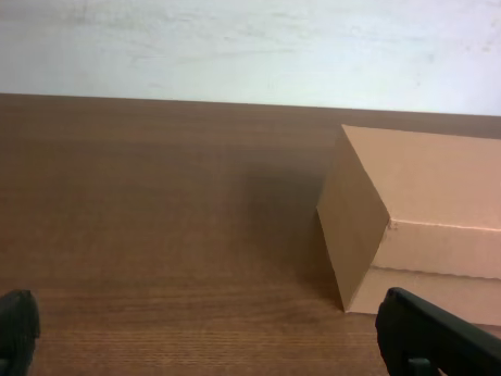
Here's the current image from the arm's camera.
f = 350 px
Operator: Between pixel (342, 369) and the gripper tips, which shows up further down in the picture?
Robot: pixel (342, 369)
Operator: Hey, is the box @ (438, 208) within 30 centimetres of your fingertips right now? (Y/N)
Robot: Y
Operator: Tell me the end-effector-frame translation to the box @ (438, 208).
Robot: right: 15.2 centimetres, then down: 4.8 centimetres, then forward: 13.4 centimetres
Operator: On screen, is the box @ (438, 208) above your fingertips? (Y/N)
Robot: Y
